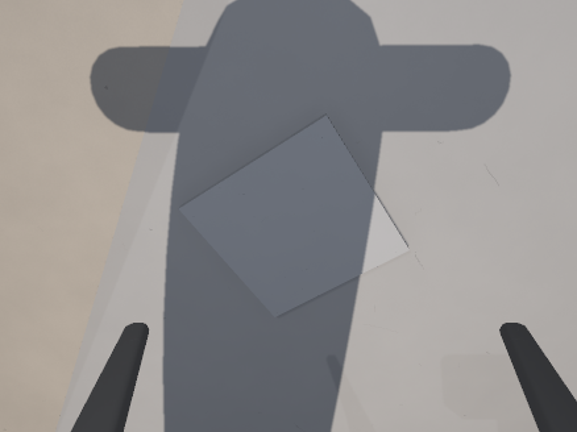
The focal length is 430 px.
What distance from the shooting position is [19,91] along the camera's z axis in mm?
203

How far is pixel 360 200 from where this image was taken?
0.228m

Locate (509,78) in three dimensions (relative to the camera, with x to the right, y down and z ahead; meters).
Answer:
(0.102, -0.064, 0.201)

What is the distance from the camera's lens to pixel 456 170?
224 millimetres

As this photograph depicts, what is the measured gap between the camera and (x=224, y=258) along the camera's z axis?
24.6 centimetres

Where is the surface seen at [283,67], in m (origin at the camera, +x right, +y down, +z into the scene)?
(-0.002, -0.068, 0.198)

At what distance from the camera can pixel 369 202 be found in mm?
228

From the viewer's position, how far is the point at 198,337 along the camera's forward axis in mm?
281

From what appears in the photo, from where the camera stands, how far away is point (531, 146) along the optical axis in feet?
0.714

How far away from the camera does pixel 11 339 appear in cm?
28.2
